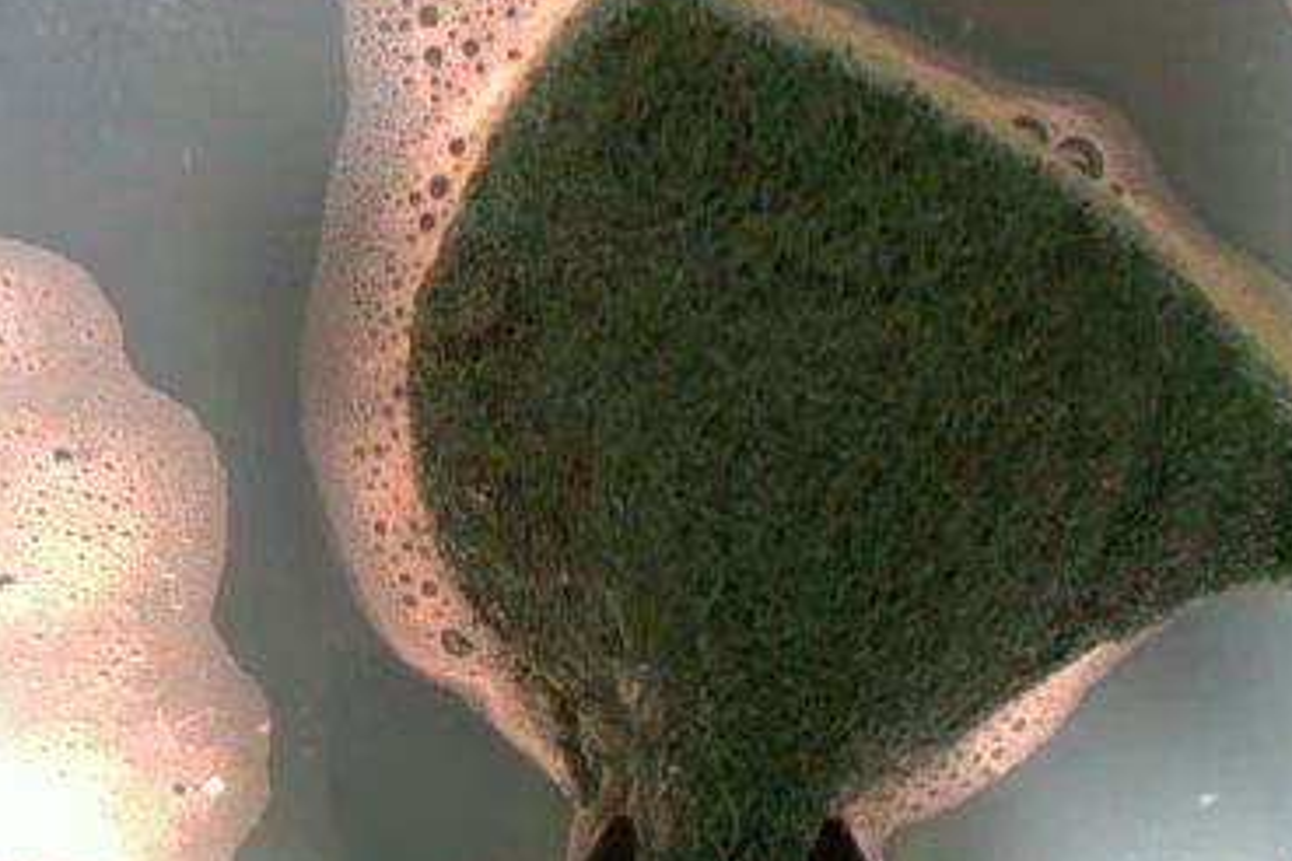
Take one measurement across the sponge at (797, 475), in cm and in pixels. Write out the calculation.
Physical span ≈ 5.5 cm
Opposite edges: (512, 106), (982, 716)
Span in pixels = sqrt((982 - 512)^2 + (716 - 106)^2) = 770 px
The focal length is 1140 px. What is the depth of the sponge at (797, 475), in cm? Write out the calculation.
Distance from the camera = focal length * physical span / span in pixels = 1140 * 5.5 / 770 = 8.1 cm
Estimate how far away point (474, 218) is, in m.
0.08
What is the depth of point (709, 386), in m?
0.08
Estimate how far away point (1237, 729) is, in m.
0.09
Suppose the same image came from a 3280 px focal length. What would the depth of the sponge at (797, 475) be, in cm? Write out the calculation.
Distance from the camera = focal length * physical span / span in pixels = 3280 * 5.5 / 770 = 23.4 cm
